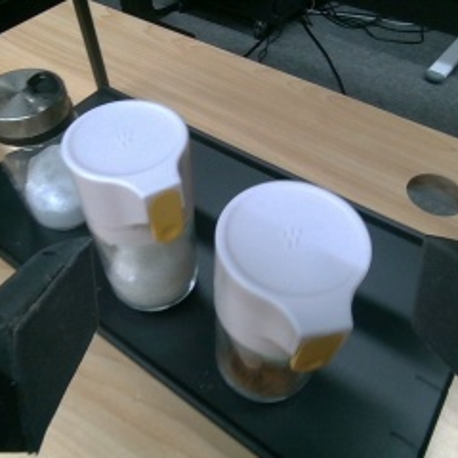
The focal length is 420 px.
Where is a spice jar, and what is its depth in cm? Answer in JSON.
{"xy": [23, 102], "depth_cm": 25.0}
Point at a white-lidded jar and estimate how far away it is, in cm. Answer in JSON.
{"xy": [126, 144], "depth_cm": 19.4}
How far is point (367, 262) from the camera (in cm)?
15.2
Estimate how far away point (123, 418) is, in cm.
25.4
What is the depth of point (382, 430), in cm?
23.6
